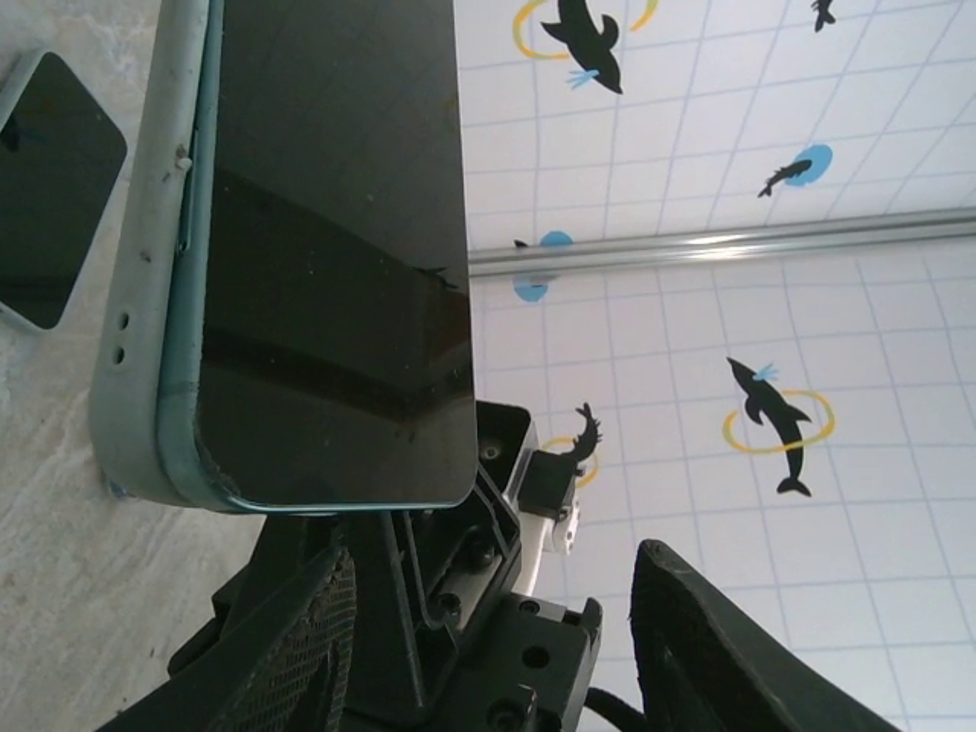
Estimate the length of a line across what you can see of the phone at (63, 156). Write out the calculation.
Actual size ≈ 14.1 cm
Edge pixels: (63, 61), (63, 313)
Size in pixels = 313 - 61 = 252 px
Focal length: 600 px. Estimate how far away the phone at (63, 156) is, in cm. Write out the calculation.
Depth = focal length × actual size / size in pixels = 600 × 14.1 / 252 = 33.6 cm
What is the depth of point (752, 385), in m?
0.757
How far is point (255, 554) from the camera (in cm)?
12.9
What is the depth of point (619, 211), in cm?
78.0
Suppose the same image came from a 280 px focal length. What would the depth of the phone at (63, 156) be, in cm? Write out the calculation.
Depth = focal length × actual size / size in pixels = 280 × 14.1 / 252 = 15.7 cm
